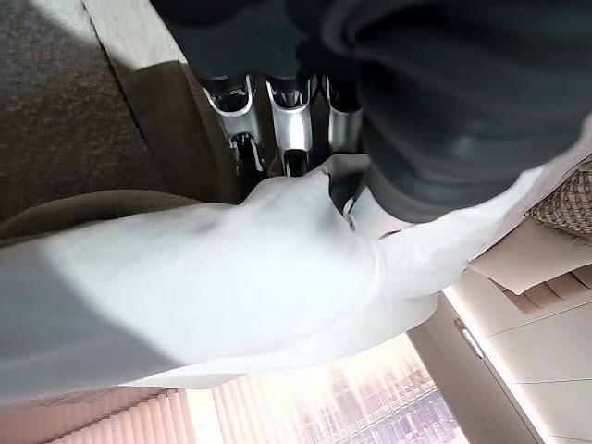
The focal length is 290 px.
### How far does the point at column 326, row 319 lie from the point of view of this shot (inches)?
about 5.0 in

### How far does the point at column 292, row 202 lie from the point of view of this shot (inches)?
about 4.3 in

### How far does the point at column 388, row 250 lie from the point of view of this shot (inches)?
about 5.4 in

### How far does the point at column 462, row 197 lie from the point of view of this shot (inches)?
about 2.7 in

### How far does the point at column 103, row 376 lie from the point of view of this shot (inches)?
about 4.2 in

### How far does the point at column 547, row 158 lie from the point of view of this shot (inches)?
about 2.2 in

